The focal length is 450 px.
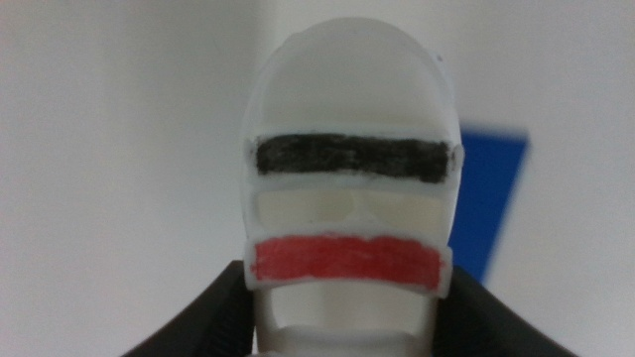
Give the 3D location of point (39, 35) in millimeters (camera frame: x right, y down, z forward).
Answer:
(-149, -76, 240)

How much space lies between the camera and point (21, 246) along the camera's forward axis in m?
0.289

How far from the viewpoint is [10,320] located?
31.3 cm

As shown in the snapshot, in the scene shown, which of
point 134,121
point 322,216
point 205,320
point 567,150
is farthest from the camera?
point 134,121

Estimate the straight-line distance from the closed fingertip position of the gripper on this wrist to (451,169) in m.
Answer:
0.096

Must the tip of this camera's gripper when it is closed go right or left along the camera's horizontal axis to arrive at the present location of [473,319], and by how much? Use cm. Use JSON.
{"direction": "right", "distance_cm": 2.5}

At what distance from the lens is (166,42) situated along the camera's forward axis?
8.98 inches

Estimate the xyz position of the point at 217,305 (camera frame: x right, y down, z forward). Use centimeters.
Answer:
(-2.0, 2.6, 9.1)

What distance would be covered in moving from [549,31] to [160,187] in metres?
0.210

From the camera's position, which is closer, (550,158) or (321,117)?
(321,117)

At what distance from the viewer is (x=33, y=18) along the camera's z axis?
238 millimetres

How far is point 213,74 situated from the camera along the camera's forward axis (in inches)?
9.01

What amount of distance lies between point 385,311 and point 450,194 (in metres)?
0.100

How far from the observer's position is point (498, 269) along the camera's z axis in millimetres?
237

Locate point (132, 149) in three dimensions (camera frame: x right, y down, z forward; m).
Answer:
(-0.103, -0.016, 0.251)

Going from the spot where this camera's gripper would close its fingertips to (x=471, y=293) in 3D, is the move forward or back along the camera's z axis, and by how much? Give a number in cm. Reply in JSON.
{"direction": "back", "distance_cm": 2.0}

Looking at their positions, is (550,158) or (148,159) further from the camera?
(148,159)

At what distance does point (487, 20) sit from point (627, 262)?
0.451 ft

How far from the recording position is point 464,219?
0.758 ft

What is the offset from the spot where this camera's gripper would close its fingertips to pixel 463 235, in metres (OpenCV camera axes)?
(0.070, -0.001, 0.116)

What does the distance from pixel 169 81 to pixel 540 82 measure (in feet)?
0.589

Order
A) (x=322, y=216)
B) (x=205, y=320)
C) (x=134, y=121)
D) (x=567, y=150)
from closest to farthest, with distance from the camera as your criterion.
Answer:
(x=205, y=320) < (x=322, y=216) < (x=567, y=150) < (x=134, y=121)

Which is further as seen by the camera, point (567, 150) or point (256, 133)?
point (567, 150)

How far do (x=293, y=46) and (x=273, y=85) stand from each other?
1.7cm

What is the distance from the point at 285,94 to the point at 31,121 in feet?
0.682

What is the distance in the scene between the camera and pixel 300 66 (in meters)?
0.121

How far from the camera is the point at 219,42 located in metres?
0.223
